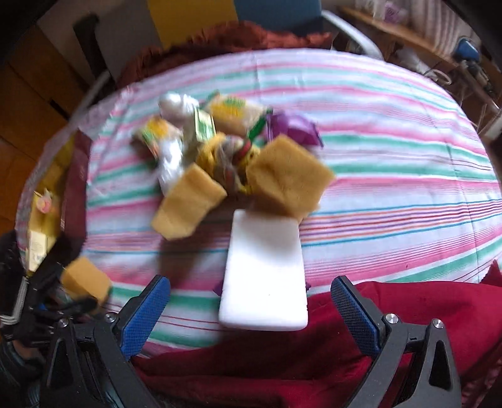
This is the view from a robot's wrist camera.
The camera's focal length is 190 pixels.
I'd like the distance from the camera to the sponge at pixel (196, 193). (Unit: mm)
Roughly 153 mm.

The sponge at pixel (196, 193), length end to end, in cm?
I'd put the sponge at pixel (196, 193) at 6.2 cm.

